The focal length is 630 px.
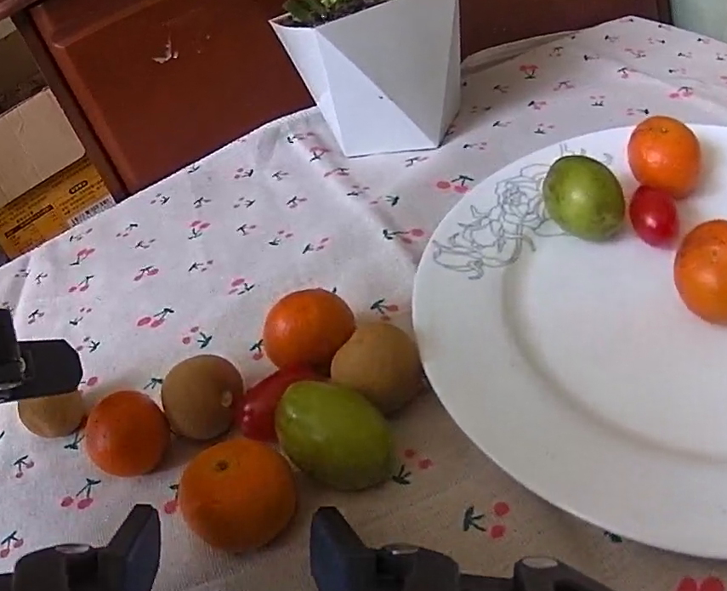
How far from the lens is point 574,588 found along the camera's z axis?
3.11 inches

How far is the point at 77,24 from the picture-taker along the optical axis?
32.7 cm

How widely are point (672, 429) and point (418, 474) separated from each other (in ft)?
0.246

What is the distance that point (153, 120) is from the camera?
0.378 m

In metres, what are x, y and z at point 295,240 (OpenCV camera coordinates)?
(-0.032, -0.026, 0.300)

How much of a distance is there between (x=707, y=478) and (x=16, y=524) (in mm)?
223

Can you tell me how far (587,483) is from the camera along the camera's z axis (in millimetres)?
148

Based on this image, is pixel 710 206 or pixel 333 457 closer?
pixel 333 457

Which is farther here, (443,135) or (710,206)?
(443,135)

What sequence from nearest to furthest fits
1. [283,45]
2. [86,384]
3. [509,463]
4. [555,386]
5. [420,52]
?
[509,463] < [555,386] < [86,384] < [420,52] < [283,45]

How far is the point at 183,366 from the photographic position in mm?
205

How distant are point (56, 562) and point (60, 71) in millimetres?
355

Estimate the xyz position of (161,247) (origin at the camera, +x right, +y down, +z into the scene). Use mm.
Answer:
(-109, -27, 333)

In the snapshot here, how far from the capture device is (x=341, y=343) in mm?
208

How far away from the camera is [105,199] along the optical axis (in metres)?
0.536

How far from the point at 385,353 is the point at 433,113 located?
0.186 meters

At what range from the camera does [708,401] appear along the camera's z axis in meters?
0.162

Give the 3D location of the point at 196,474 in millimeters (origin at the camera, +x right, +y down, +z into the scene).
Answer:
(-45, 49, 164)

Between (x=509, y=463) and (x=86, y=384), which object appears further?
(x=86, y=384)

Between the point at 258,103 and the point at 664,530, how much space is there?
34.7cm

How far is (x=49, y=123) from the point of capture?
0.465m

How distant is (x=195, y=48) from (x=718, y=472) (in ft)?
1.151

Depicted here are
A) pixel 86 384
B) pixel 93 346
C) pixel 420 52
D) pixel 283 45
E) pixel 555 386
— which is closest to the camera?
pixel 555 386
